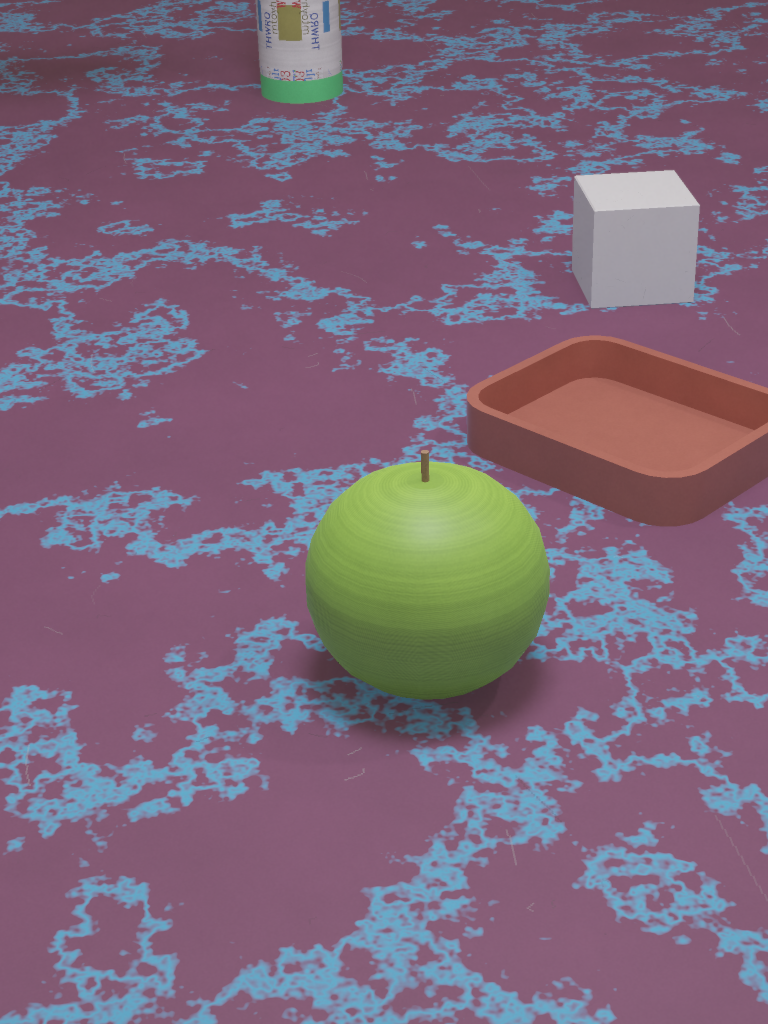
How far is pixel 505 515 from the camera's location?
537 millimetres

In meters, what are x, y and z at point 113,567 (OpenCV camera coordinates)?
(-0.100, 0.021, 0.642)

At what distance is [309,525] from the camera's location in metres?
0.665

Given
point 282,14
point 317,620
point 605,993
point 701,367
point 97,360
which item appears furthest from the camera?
point 282,14

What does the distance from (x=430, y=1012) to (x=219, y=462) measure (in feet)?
1.034

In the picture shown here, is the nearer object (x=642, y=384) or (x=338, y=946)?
(x=338, y=946)

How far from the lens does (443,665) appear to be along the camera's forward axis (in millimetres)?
530

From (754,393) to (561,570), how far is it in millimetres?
137

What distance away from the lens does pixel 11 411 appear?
2.488ft

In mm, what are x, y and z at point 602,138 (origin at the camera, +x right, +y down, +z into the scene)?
(135, -231, 1068)

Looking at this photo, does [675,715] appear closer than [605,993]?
No

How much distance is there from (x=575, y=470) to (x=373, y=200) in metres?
0.357

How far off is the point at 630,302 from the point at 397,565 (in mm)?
356

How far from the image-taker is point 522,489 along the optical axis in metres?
0.685

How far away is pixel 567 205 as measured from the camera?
0.966 m

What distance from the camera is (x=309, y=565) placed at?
54.9 cm

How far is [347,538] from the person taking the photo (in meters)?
0.534

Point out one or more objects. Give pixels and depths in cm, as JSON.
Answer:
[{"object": "tray", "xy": [625, 423], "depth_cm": 72.5}]
